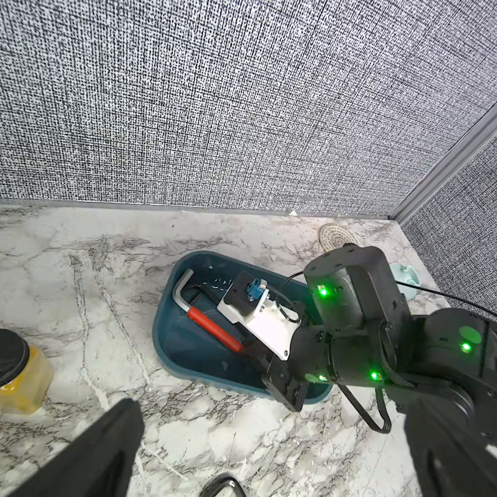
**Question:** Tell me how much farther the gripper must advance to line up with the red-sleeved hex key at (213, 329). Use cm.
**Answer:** ~23.5 cm

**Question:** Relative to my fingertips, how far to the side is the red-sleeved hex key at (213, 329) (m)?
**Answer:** Left: 0.076 m

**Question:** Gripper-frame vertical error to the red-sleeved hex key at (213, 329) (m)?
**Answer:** Down: 0.173 m

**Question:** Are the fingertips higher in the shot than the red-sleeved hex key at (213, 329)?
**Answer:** No

